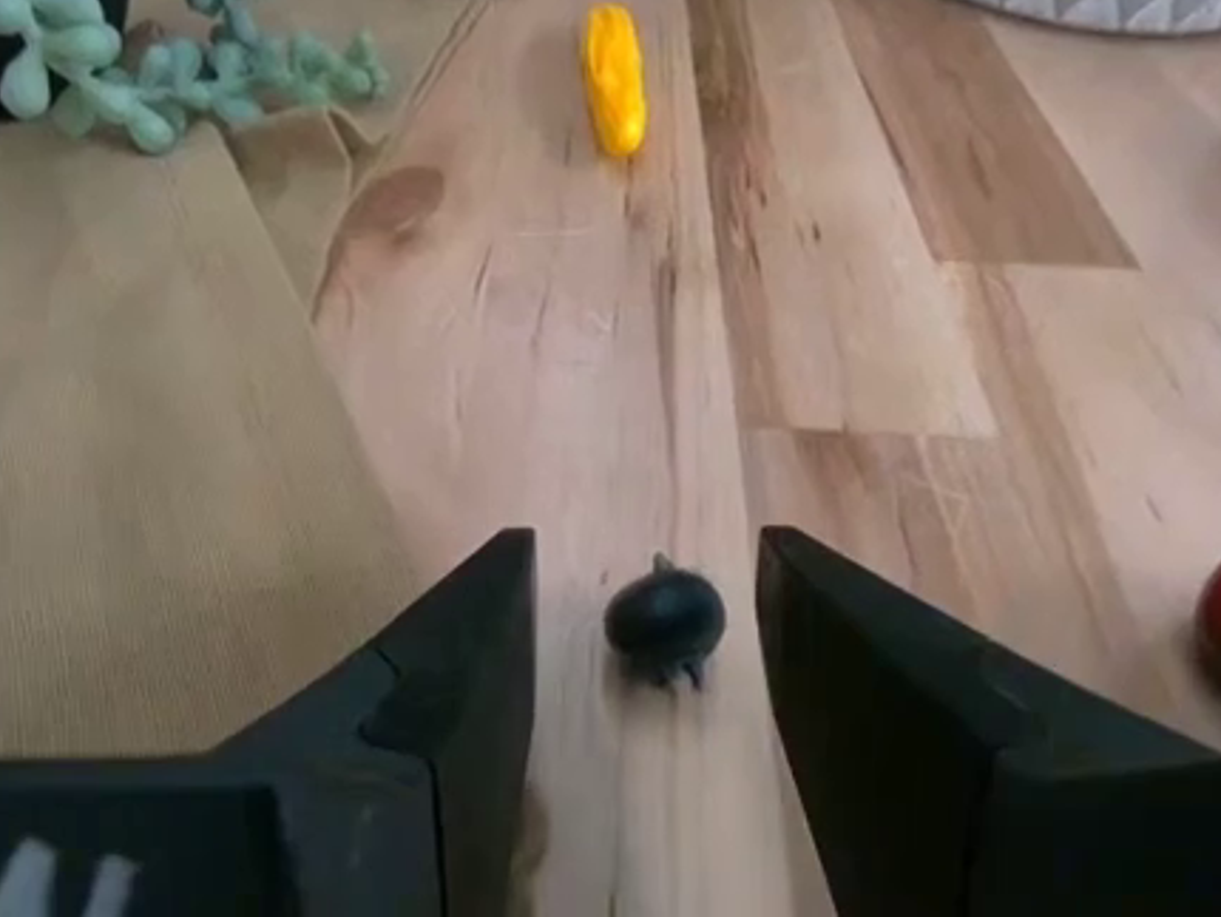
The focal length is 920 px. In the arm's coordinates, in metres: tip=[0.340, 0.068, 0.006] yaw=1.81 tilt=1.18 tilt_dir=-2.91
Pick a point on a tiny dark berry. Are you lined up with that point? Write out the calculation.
Tiny dark berry: pixel (665, 617)
Spot straight below the gripper: (653, 602)
Error right in the image ≈ 0.002 m
Error up in the image ≈ -0.001 m
Image right, in the arm's axes = (cos(yaw), sin(yaw)) = (cos(1.81), sin(1.81)) = (-0.237, 0.972)
Image up, in the arm's axes = (-sin(yaw), cos(yaw)) = (-0.972, -0.237)
Move = error right × image right + error up × image up = 0.002 × (-0.237, 0.972) + (-0.001) × (-0.972, -0.237) = (0.000, 0.002) m
Goal = tip + move = (0.340, 0.068) + (0.000, 0.002) = (0.340, 0.070) m
Length of the move = √(0.000² + 0.002²) = 0.002 m
Lined up (within 0.02 m)? 0.002 < 0.02, so yes
